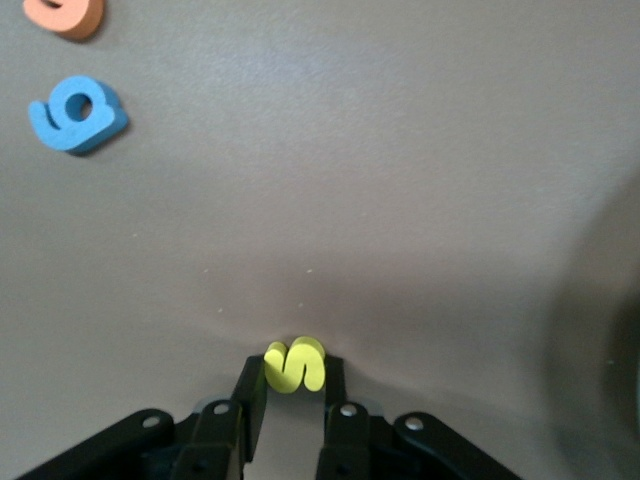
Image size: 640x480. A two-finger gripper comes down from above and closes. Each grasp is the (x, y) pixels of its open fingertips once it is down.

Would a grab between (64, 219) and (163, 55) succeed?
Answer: No

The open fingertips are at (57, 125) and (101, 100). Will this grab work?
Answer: No

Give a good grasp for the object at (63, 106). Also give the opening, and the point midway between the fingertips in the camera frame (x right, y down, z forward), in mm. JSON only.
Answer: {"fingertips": [[51, 63], [110, 169]], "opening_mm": 48, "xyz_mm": [-97, -50, 155]}

